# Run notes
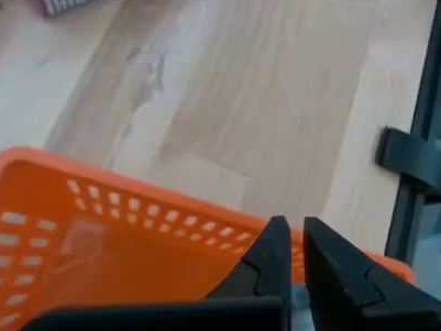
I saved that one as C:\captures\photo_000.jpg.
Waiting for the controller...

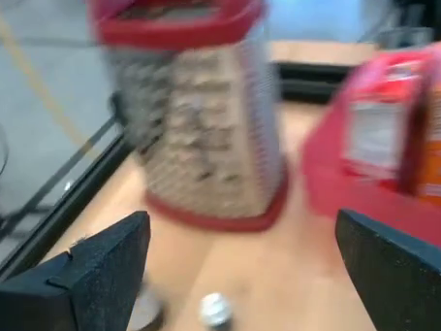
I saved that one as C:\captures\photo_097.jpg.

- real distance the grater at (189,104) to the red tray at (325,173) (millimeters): 123
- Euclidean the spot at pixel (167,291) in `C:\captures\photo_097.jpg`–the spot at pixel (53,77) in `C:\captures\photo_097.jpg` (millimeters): 2810
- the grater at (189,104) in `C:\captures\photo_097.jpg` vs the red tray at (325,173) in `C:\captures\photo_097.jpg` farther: red tray
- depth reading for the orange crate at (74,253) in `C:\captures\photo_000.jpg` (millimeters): 158
